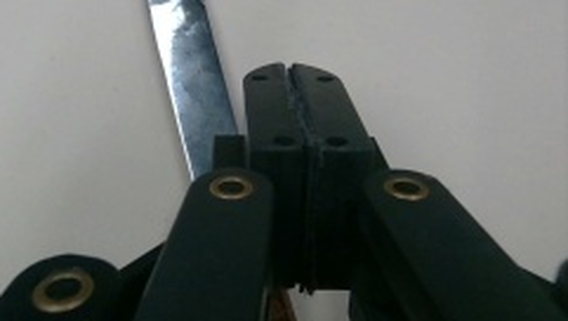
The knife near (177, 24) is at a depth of 13.6 cm.
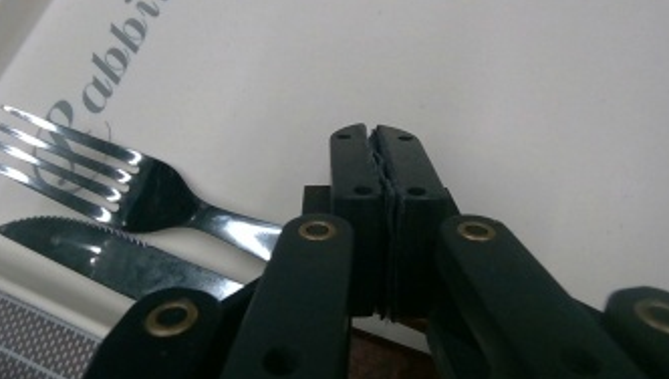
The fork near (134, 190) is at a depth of 13.3 cm.
